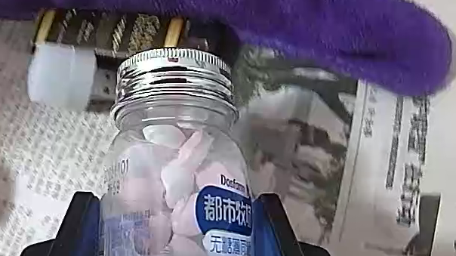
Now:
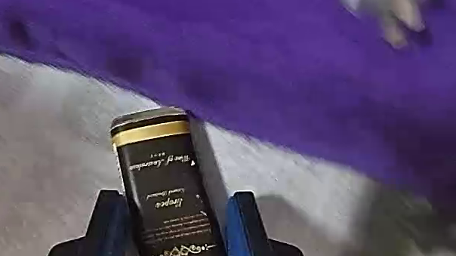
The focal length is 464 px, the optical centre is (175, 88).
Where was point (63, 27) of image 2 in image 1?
out of view
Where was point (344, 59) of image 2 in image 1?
out of view
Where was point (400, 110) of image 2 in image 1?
out of view
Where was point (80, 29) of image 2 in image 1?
out of view
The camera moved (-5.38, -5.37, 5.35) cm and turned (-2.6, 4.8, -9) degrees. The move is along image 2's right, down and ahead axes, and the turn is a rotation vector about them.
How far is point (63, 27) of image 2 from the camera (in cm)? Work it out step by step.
Same point in image 1: out of view, so can't triangulate
Estimated depth ≈ 11.4 cm
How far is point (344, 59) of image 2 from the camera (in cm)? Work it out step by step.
Same point in image 1: out of view, so can't triangulate
Estimated depth ≈ 14.0 cm
